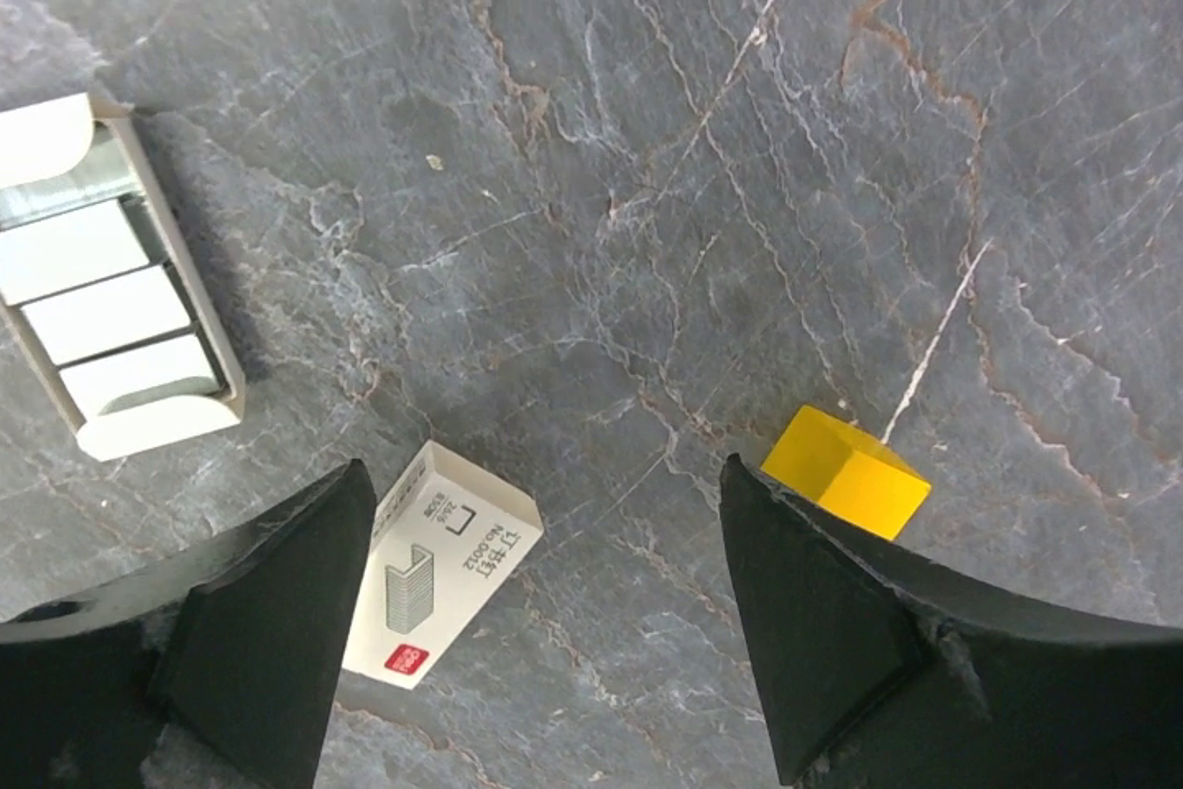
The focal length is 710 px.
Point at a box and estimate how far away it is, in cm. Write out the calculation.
Location: (35, 173)
Edge pixels: (8, 112), (154, 447)
Size in the image = sqrt((154 - 8)**2 + (447 - 112)**2) = 365 px
Actual size ~ 6.2 cm
Depth = focal length * actual size / size in the image = 710 * 6.2 / 365 = 12.1 cm
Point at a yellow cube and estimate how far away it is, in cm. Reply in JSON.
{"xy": [828, 459], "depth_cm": 16.1}
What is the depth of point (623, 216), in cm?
15.1
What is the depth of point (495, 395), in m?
0.163
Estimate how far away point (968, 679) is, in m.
0.061
